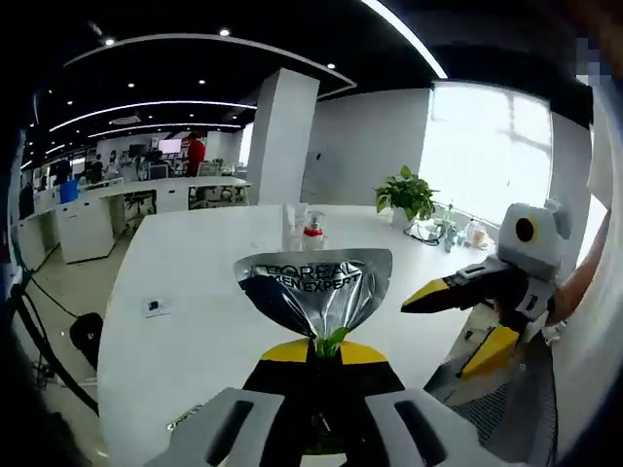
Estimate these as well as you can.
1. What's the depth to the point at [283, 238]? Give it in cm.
41.4 centimeters
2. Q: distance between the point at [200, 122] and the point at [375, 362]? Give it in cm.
660.4 centimeters
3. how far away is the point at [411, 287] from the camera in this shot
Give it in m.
0.519 meters
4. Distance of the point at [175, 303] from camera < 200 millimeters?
no
